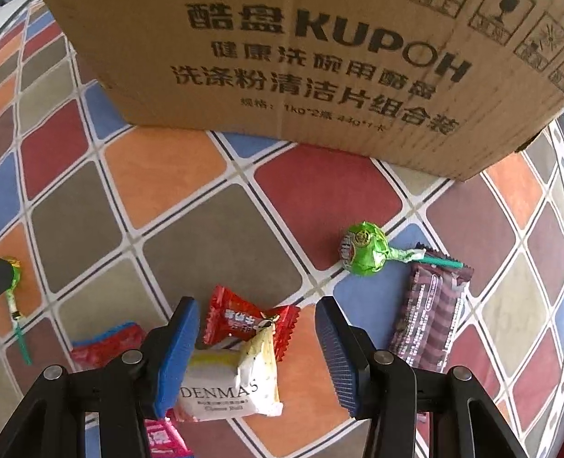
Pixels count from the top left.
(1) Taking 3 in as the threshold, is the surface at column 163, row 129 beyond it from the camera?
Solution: yes
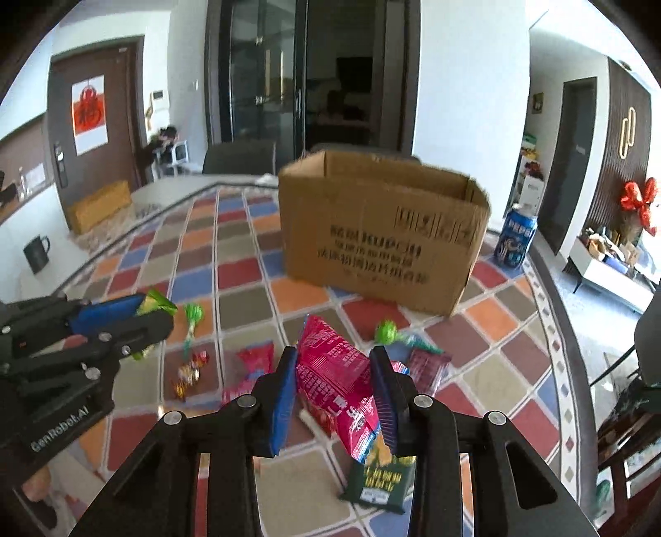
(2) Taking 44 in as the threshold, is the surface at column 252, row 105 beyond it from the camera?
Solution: yes
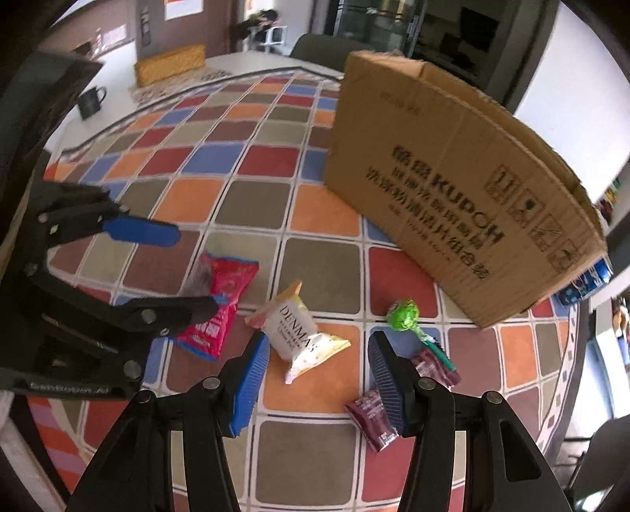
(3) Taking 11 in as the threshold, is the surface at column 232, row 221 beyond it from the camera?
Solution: no
